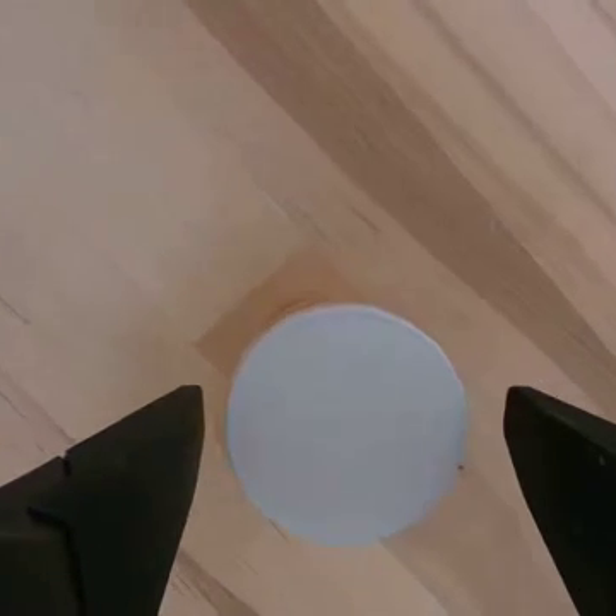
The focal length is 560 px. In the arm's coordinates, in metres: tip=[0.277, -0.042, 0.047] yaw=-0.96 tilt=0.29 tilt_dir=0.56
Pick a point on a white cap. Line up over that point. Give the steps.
White cap: pixel (344, 425)
Going straight down, the gripper lands at: (363, 403)
Error right in the image ≈ -0.005 m
Error up in the image ≈ -0.002 m
Image right, in the arm's axes = (cos(yaw), sin(yaw)) = (cos(-0.96), sin(-0.96)) = (0.574, -0.819)
Image up, in the arm's axes = (-sin(yaw), cos(yaw)) = (0.819, 0.574)
Move = error right * image right + error up * image up = -0.005 * (0.574, -0.819) + (-0.002) * (0.819, 0.574) = (-0.005, 0.003) m
Goal = tip + move = (0.277, -0.042) + (-0.005, 0.003) = (0.272, -0.039) m
Length of the move = sqrt((-0.005)^2 + 0.003^2) = 0.006 m
Lined up to begin with (within 0.02 m)? 0.006 < 0.02, so yes
